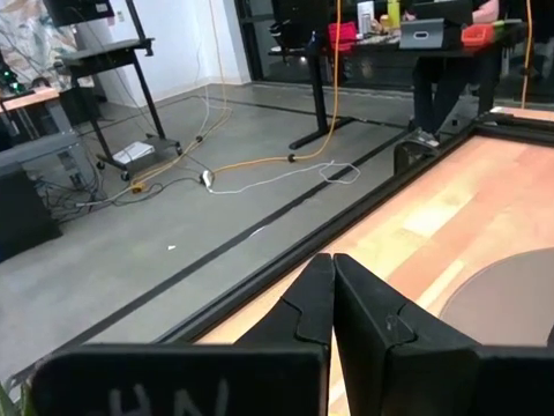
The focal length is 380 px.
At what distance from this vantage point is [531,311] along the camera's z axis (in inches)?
13.98

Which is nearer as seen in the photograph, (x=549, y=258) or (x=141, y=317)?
(x=549, y=258)

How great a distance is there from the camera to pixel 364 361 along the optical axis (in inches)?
2.78

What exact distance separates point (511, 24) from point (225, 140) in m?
2.714

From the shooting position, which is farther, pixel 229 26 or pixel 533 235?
pixel 229 26

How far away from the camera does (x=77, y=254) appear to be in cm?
253.0

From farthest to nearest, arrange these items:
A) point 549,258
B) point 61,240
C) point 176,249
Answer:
point 61,240 > point 176,249 > point 549,258

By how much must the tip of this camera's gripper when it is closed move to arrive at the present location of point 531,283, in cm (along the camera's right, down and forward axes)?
(25.8, 6.1, 27.6)

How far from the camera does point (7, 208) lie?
2652 mm

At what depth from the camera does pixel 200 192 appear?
297.5 centimetres

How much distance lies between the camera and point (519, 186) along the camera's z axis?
0.549m

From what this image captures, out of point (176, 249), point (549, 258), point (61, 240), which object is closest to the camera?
point (549, 258)

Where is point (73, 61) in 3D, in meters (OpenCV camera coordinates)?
(-1.561, -1.122, 2.931)

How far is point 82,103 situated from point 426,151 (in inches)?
130.31

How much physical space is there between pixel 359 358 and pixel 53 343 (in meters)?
2.156

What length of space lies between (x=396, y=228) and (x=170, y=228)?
224.9cm

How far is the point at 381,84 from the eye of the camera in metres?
4.360

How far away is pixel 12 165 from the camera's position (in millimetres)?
2708

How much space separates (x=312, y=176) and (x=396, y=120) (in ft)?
4.166

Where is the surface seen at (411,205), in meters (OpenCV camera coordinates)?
(0.209, -0.005, 0.570)

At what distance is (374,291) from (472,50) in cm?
196.3

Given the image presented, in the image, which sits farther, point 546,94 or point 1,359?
point 546,94

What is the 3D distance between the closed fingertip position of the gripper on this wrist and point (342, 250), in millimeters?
409

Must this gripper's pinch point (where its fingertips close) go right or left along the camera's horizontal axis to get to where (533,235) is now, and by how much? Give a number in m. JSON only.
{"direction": "right", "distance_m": 0.307}

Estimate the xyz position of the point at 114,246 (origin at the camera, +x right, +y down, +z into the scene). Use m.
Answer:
(-1.072, 0.257, 2.519)

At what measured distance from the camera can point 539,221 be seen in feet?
1.544

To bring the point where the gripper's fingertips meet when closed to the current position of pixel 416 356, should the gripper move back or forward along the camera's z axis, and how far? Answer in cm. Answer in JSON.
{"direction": "back", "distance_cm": 5.9}
